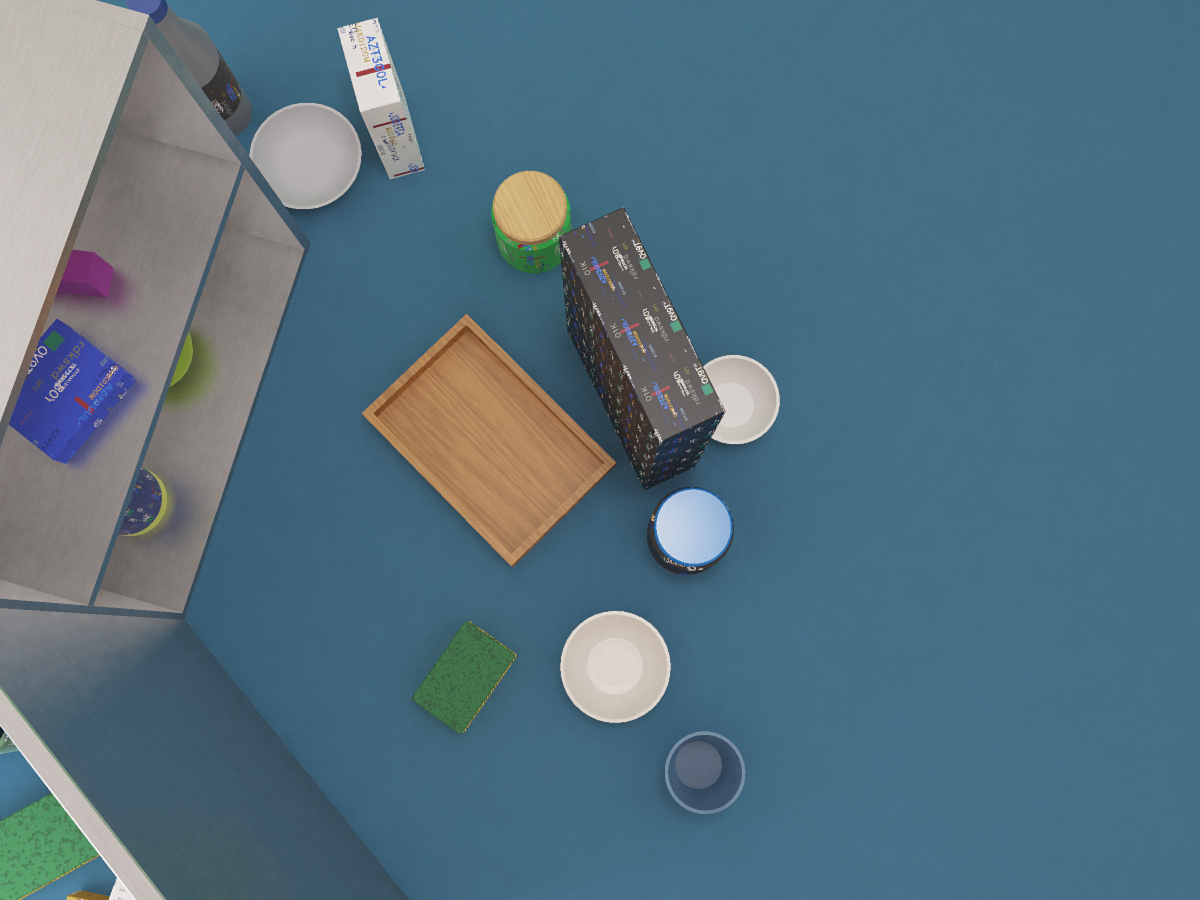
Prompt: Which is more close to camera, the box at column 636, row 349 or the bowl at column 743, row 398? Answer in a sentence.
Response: It's the box.

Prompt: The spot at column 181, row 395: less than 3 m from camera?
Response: yes

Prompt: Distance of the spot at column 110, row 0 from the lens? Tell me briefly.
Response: Close to 1.33 m.

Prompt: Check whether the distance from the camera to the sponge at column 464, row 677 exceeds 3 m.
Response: no

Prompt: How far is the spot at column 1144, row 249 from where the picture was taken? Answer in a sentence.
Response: It's roughly 1.29 m from the lens.

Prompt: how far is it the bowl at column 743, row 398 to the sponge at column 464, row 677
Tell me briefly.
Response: About 0.38 m, straight-line.

